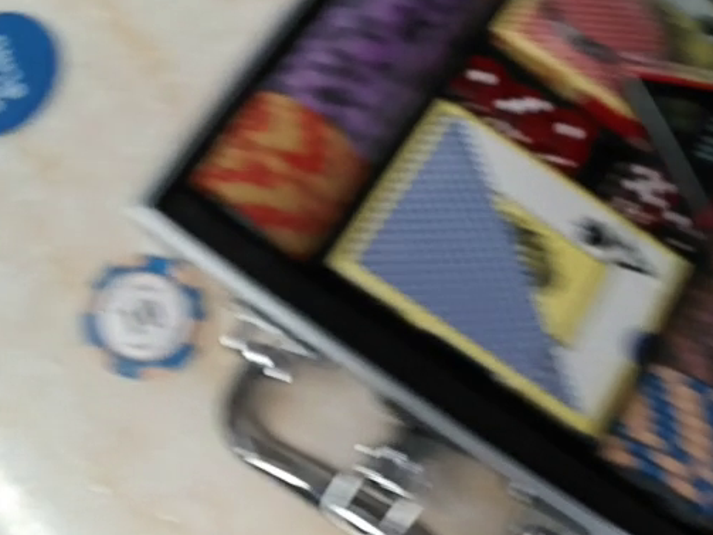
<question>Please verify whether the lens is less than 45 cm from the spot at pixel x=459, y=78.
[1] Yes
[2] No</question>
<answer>1</answer>
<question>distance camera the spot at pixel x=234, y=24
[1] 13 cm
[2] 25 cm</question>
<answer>2</answer>
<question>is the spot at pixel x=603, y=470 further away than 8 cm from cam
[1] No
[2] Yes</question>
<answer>2</answer>
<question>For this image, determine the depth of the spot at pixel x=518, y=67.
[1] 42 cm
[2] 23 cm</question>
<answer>2</answer>
